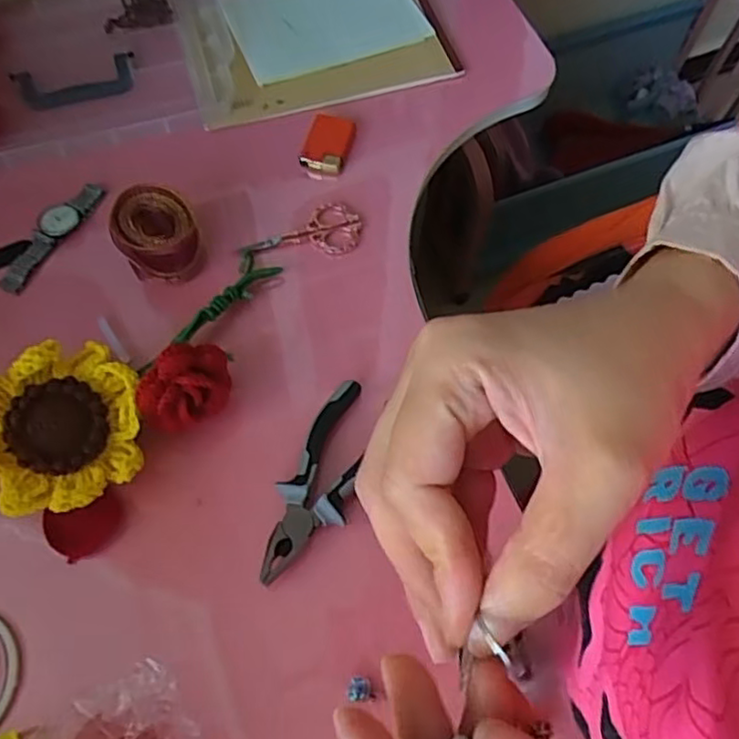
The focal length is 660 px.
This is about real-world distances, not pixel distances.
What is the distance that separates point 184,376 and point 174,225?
0.148 m

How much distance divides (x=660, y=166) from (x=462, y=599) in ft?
4.282

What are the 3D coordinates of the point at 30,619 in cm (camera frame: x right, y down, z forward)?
(-22.1, 16.4, 43.4)

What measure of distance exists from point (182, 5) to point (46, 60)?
153 millimetres

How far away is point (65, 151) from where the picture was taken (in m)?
0.617

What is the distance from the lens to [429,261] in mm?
1327

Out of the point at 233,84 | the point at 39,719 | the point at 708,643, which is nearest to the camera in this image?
the point at 708,643

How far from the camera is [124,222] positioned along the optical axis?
1.694 ft

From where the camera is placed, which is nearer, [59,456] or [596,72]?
[59,456]

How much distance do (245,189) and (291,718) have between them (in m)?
0.779

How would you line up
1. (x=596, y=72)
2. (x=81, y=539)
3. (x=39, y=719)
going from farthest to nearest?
(x=596, y=72)
(x=81, y=539)
(x=39, y=719)

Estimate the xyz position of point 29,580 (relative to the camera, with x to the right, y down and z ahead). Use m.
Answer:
(-0.225, 0.140, 0.440)

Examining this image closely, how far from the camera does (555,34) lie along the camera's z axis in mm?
1391

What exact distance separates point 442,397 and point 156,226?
410 millimetres

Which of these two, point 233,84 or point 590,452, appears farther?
point 233,84

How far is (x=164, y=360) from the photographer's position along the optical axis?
446mm

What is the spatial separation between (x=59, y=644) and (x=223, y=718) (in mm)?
116

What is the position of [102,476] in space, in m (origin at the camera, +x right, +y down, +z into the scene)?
(-0.177, 0.071, 0.441)

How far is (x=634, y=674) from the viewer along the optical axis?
284 mm

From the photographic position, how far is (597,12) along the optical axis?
142.8 centimetres

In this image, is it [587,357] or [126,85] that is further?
[126,85]

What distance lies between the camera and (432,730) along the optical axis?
6.44 inches

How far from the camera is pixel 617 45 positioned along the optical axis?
1405 millimetres
